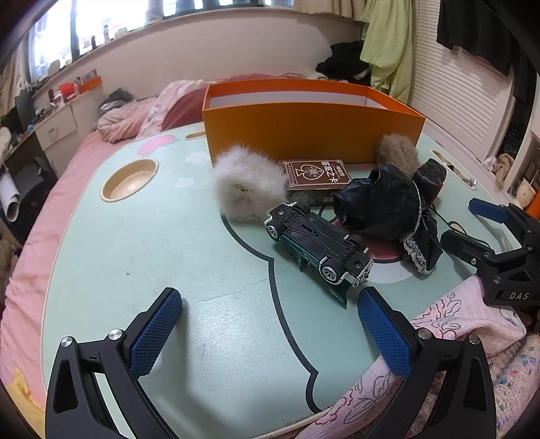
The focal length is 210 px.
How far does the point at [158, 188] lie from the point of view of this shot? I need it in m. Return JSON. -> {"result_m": 0.180}
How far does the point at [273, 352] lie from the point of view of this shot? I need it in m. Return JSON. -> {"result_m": 0.094}
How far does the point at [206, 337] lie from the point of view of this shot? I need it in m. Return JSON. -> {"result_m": 0.098}
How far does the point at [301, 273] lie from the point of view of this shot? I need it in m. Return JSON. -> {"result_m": 0.125}
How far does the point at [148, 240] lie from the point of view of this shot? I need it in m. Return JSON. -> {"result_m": 0.140}
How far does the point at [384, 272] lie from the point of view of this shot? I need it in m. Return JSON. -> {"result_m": 0.123}
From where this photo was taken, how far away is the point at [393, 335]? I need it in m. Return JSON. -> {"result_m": 0.067}
